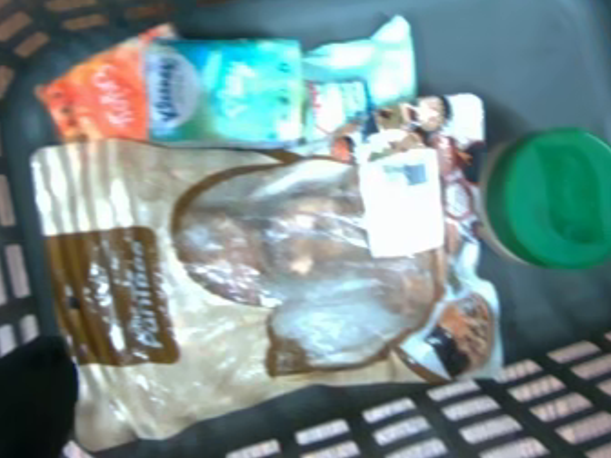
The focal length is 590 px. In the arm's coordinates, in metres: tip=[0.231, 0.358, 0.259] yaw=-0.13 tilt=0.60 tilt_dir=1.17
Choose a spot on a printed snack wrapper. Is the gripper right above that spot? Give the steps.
Printed snack wrapper: pixel (230, 298)
Where the gripper would land: (269, 277)
Error right in the picture: about -0.020 m
Error up in the picture: about -0.011 m
Picture right, in the arm's axes = (cos(yaw), sin(yaw)) = (cos(-0.13), sin(-0.13)) = (0.992, -0.130)
Picture up, in the arm's axes = (-sin(yaw), cos(yaw)) = (0.130, 0.992)
Move = error right * picture right + error up * picture up = -0.020 * (0.992, -0.130) + (-0.011) * (0.130, 0.992) = (-0.021, -0.008) m
New position = tip + move = (0.231, 0.358) + (-0.021, -0.008) = (0.210, 0.350) m
Length of the move = sqrt((-0.021)^2 + (-0.008)^2) = 0.022 m
Lined up (within 0.02 m)? 0.022 >= 0.02, so no
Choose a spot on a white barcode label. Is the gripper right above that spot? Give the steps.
White barcode label: pixel (400, 177)
Where the gripper would land: (269, 277)
Error right in the picture: about 0.062 m
Error up in the picture: about 0.050 m
Picture right, in the arm's axes = (cos(yaw), sin(yaw)) = (cos(-0.13), sin(-0.13)) = (0.992, -0.130)
Picture up, in the arm's axes = (-sin(yaw), cos(yaw)) = (0.130, 0.992)
Move = error right * picture right + error up * picture up = 0.062 * (0.992, -0.130) + 0.050 * (0.130, 0.992) = (0.068, 0.042) m
New position = tip + move = (0.231, 0.358) + (0.068, 0.042) = (0.299, 0.400) m
Length of the move = sqrt(0.068^2 + 0.042^2) = 0.080 m
Lined up (within 0.02 m)? 0.080 >= 0.02, so no
